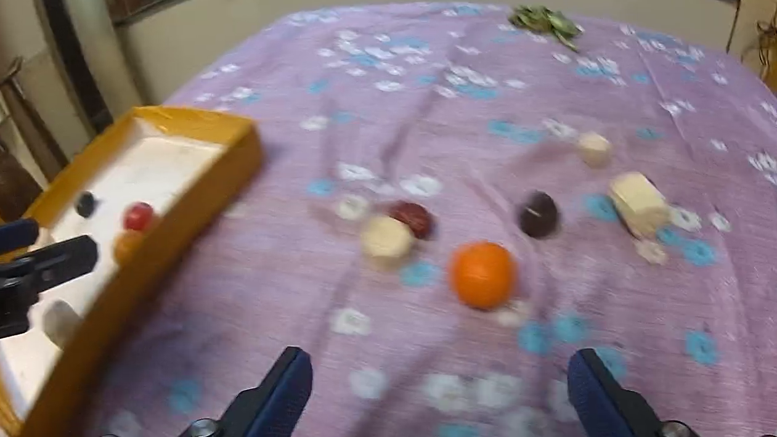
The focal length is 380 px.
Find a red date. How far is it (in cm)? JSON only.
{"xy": [413, 217], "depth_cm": 22.2}
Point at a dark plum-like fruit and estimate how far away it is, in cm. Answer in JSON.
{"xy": [538, 214], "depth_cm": 21.5}
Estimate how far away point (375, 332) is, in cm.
19.0
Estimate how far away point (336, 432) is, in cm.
15.6
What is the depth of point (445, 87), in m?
0.354
